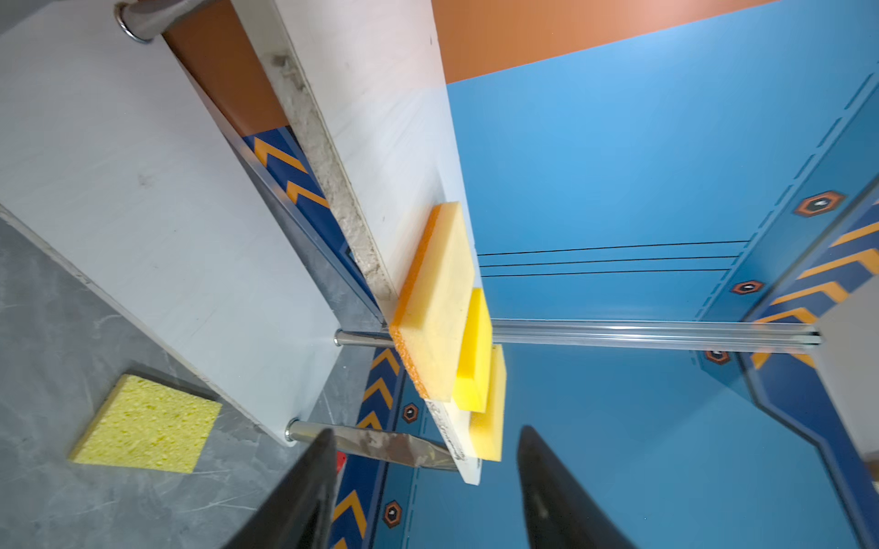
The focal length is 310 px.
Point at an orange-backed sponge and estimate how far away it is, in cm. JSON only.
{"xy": [428, 323], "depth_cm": 16.7}
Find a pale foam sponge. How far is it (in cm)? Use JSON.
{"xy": [151, 426], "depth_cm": 33.9}
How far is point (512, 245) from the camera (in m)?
0.59
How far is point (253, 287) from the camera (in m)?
0.41
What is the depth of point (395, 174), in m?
0.18
